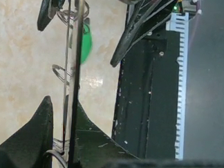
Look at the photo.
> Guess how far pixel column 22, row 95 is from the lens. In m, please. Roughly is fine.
0.59 m
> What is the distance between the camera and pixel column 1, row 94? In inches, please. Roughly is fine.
23 in
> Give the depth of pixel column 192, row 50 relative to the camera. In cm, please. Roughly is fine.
65 cm
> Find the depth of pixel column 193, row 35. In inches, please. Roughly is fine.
26 in
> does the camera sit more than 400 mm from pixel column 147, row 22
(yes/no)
no
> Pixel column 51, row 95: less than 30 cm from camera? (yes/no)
no
